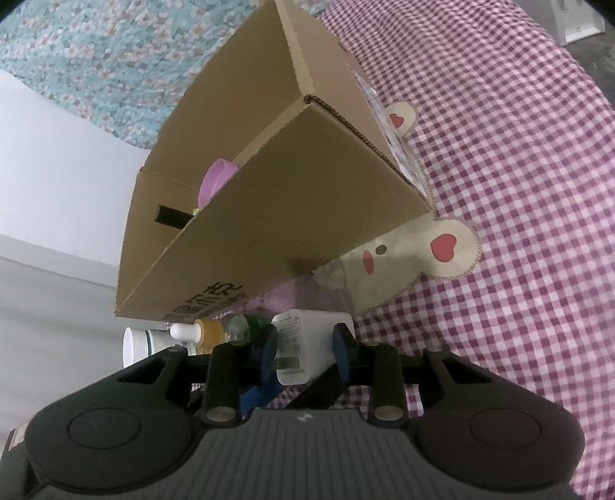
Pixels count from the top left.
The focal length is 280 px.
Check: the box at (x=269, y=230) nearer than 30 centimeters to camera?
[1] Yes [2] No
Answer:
1
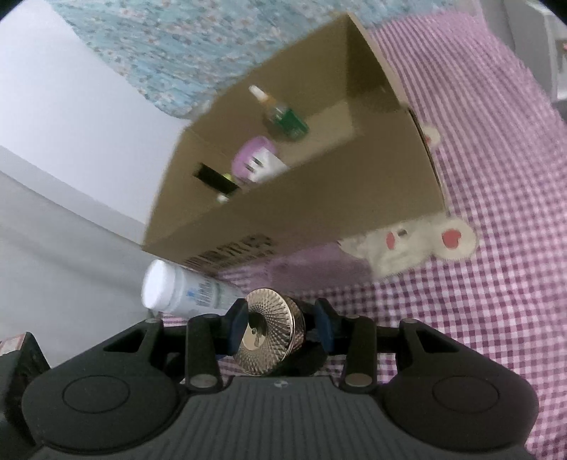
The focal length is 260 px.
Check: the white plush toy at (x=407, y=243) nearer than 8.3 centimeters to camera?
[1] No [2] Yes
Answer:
1
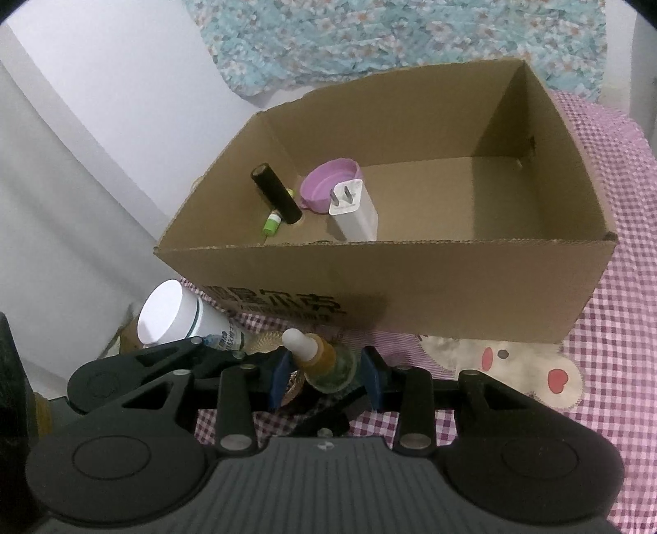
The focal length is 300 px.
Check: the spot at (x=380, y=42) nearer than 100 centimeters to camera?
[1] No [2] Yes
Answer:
2
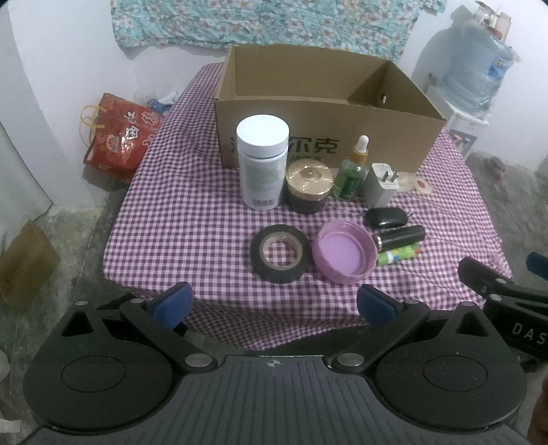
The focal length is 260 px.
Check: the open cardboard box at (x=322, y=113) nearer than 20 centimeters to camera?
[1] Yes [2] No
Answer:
2
